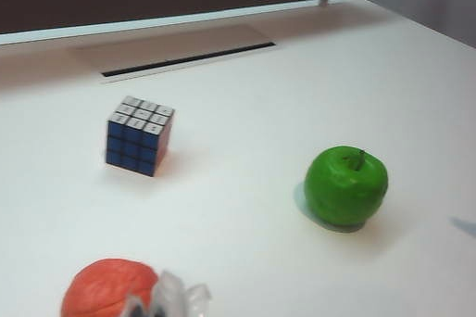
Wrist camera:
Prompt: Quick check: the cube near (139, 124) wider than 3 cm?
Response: Yes

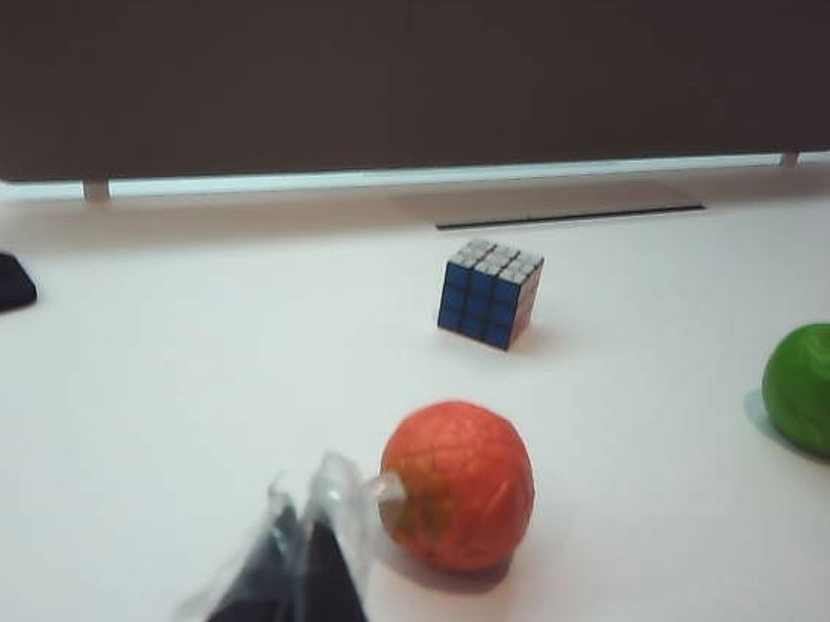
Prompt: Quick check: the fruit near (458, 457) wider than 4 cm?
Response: Yes

